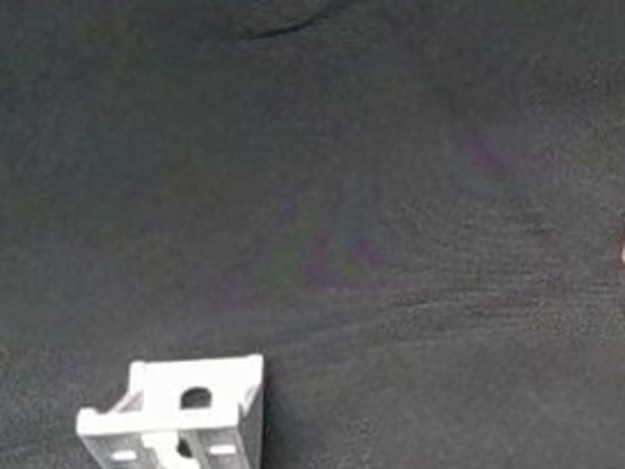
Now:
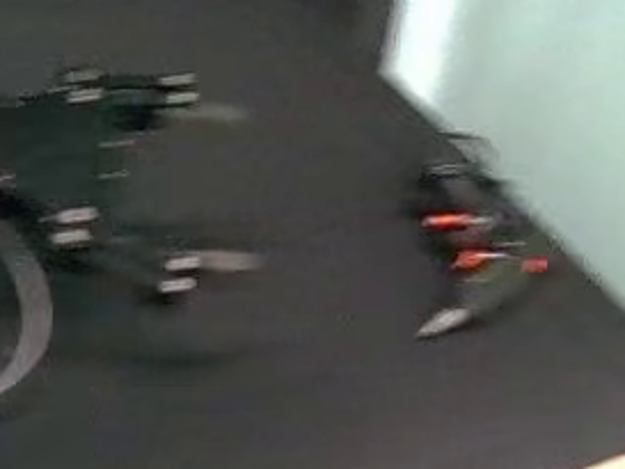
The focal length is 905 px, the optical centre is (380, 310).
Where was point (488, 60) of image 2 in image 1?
out of view
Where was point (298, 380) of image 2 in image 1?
out of view
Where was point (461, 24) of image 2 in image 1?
out of view
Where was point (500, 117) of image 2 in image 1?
out of view
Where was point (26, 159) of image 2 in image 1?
out of view
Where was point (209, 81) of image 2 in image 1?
out of view
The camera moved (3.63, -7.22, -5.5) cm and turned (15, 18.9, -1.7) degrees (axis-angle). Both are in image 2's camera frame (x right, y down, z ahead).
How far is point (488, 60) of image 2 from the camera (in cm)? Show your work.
Match in image 1: out of view, so can't triangulate
Depth by eye ≈ 107.5 cm
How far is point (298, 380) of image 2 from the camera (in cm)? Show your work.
Match in image 1: out of view, so can't triangulate
Depth by eye ≈ 45.2 cm
